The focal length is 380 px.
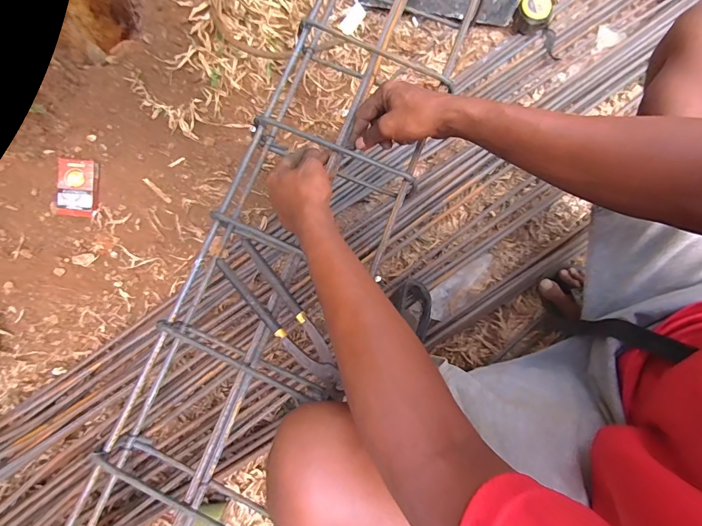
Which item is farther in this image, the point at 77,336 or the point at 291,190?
the point at 77,336

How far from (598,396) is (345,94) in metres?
0.704

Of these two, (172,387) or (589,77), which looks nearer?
(172,387)

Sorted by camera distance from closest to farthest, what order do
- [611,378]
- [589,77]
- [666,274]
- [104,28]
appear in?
[611,378]
[666,274]
[104,28]
[589,77]

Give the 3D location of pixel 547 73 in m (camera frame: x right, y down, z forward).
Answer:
(0.447, -0.431, 0.852)

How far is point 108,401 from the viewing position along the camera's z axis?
0.666m

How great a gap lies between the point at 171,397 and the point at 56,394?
193mm

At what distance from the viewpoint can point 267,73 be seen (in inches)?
30.06

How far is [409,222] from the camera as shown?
0.748 meters

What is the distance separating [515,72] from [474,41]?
0.126 meters

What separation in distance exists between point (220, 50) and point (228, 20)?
70 mm

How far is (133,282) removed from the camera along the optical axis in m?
0.692

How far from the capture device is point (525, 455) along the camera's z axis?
31.3 cm

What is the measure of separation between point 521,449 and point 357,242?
1.551 feet

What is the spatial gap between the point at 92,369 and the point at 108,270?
17.6 centimetres

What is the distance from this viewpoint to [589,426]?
1.158ft

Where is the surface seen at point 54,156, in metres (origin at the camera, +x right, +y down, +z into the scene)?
(-0.525, -0.189, 0.666)

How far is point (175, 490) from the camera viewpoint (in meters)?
0.633

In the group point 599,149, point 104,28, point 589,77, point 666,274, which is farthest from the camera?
point 589,77

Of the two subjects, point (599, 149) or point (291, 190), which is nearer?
point (599, 149)

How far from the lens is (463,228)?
764 millimetres

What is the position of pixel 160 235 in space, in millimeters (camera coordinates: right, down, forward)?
(-356, -51, 702)

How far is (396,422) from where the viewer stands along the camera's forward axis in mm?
241
